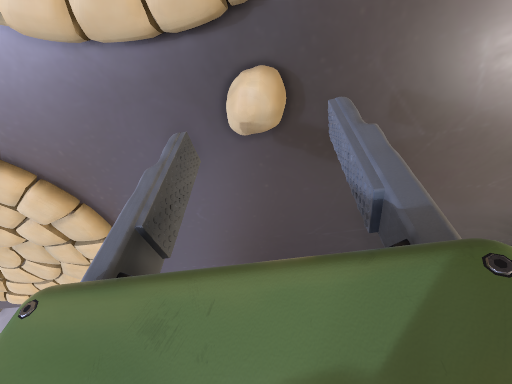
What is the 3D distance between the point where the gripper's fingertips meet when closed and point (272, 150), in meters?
0.074

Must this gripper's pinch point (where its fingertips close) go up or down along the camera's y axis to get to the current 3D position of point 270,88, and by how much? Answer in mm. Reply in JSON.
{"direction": "up", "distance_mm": 30}

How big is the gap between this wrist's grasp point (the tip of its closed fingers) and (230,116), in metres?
0.040

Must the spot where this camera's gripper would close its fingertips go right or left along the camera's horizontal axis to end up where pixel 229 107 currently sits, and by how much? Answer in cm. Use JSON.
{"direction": "left", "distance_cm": 2.0}

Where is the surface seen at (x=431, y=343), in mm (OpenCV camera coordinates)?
(25, 21, 34)

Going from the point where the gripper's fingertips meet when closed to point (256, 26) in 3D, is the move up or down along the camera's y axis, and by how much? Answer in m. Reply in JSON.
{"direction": "up", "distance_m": 0.068}

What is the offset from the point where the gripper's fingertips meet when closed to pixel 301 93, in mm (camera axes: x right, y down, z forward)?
(33, -37, 38)

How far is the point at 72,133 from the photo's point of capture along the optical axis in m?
0.206

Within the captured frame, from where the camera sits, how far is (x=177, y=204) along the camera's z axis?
0.370 feet

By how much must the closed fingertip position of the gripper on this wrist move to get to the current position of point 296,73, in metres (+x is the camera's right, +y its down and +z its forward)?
(0.027, -0.047, 0.029)

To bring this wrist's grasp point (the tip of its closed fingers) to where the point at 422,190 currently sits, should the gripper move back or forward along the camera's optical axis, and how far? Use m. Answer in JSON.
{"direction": "back", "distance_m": 0.073}

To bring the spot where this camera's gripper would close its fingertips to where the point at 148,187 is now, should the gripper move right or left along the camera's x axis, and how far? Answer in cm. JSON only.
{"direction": "left", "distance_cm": 4.7}

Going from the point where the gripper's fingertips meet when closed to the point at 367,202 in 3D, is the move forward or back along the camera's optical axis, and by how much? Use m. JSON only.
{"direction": "back", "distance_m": 0.062}

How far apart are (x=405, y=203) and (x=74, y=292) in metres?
0.086

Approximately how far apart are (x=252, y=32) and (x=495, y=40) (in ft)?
0.514

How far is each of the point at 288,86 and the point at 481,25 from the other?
12.2 centimetres

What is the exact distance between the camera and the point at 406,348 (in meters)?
0.034

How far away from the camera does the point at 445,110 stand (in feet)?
0.614

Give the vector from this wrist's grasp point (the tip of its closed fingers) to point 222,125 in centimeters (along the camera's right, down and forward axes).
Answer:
(-2.9, -1.8, 5.7)

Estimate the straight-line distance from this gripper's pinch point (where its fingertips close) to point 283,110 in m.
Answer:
0.044
